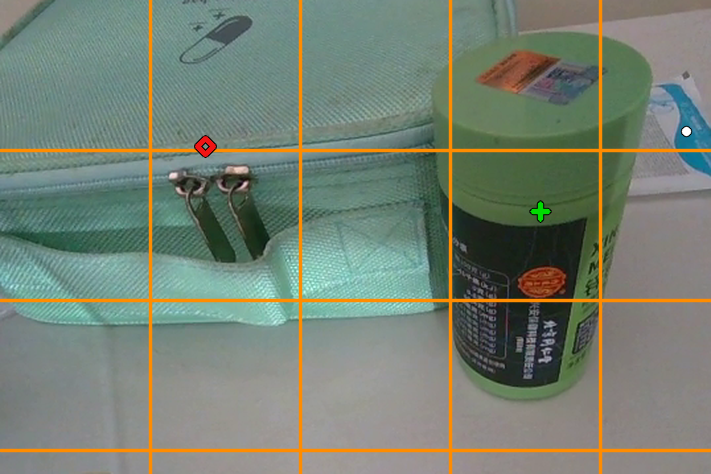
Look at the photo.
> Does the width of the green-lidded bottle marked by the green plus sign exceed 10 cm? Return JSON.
{"estimate": false}
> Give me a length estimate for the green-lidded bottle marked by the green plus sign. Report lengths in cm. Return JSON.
{"estimate_cm": 11.0}
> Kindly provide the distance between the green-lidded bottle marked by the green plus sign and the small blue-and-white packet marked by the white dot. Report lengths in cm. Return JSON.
{"estimate_cm": 19.7}
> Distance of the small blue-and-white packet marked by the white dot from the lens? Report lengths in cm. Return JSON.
{"estimate_cm": 26.0}
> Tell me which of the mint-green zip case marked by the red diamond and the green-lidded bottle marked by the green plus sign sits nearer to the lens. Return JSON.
{"estimate": "green-lidded bottle"}
